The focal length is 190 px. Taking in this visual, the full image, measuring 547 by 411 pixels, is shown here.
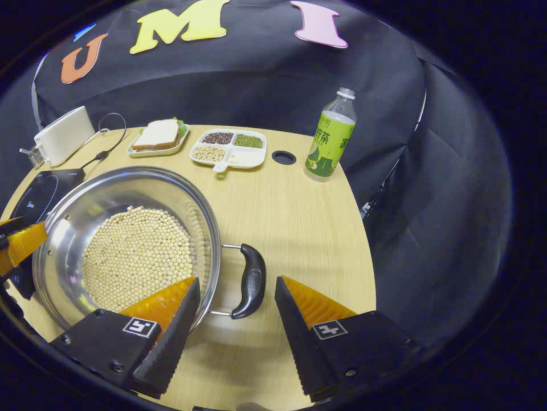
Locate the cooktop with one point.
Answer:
(43, 194)

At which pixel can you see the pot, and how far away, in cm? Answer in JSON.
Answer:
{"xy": [123, 188], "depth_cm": 21.0}

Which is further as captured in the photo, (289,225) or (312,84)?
(312,84)

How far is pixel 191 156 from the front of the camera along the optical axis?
34.2cm

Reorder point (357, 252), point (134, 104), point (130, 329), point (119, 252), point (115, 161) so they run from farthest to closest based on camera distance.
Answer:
point (134, 104) → point (115, 161) → point (357, 252) → point (119, 252) → point (130, 329)

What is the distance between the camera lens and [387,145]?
2.032ft

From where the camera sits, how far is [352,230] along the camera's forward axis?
29.3cm

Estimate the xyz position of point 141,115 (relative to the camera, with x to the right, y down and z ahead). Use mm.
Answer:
(-478, -404, 480)

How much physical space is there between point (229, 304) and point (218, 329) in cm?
3.9

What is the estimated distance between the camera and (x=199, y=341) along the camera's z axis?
0.140 m

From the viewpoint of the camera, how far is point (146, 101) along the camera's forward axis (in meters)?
0.444

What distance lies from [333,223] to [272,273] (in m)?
0.142

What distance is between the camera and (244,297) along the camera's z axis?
5.40 inches

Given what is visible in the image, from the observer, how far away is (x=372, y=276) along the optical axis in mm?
238

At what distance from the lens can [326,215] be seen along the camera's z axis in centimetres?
30.6

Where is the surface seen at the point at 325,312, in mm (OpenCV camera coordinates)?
(34, 69, 88)

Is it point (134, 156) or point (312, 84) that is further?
point (312, 84)

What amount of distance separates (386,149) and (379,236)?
458 mm

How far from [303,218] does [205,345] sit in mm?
247
